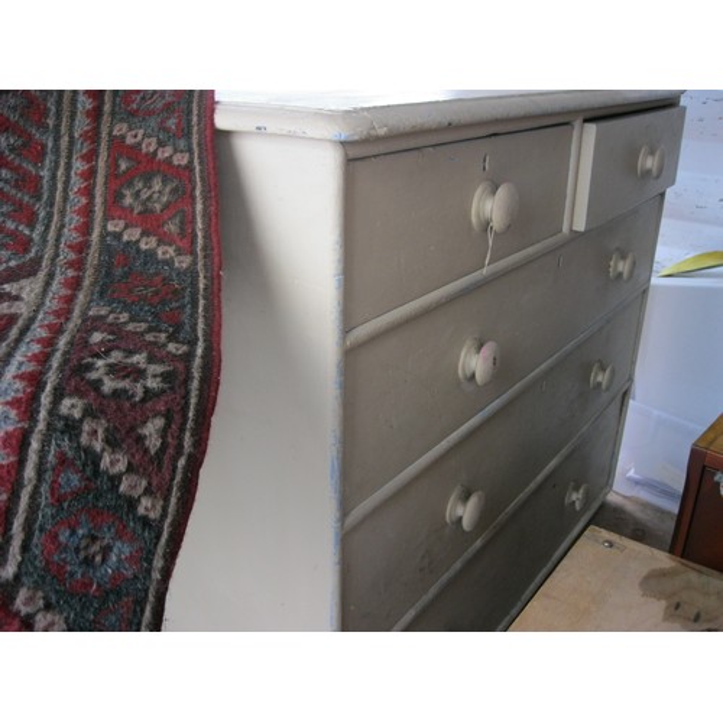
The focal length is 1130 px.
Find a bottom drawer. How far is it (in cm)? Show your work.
Location: (528, 538)
Edges: (450, 628), (621, 399)
Size in pixels = √((621 - 450)² + (628 - 399)²) = 286 px
True size ≈ 57.8 cm
Distance = focal length · true size / size in pixels = 1130 · 57.8 / 286 = 228.4 cm
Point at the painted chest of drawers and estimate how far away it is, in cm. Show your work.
Location: (418, 352)
Edges: (292, 629), (540, 91)
Size in pixels = √((540 - 292)² + (629 - 91)²) = 592 px
True size ≈ 88.2 cm
Distance = focal length · true size / size in pixels = 1130 · 88.2 / 592 = 168.4 cm
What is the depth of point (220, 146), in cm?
150.6
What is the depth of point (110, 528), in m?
1.286
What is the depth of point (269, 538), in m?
1.676
